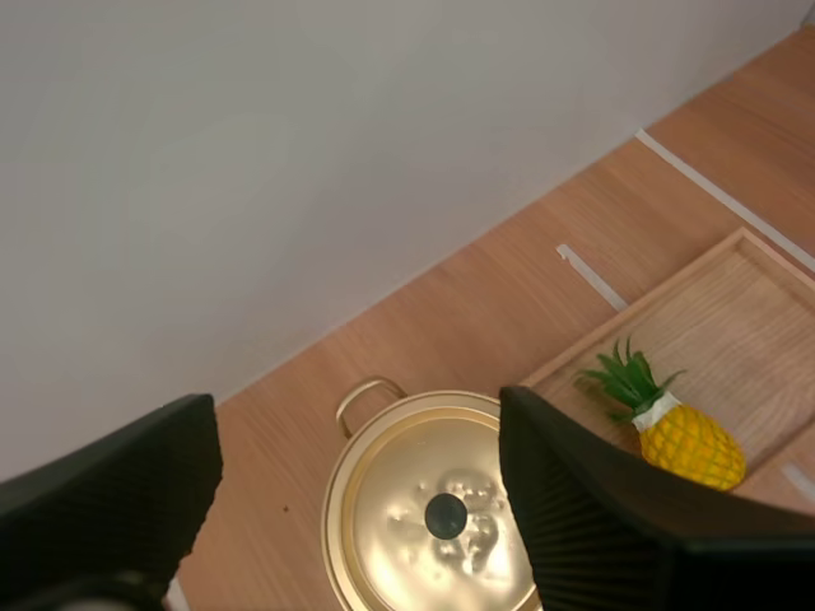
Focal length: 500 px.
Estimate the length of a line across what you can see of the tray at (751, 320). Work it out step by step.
Actual size ≈ 15.6 cm
Edges: (642, 296), (759, 464)
Size in the image = √((759 - 642)² + (464 - 296)²) = 205 px
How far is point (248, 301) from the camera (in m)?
0.367
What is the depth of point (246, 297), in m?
0.363
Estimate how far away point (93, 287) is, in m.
0.276
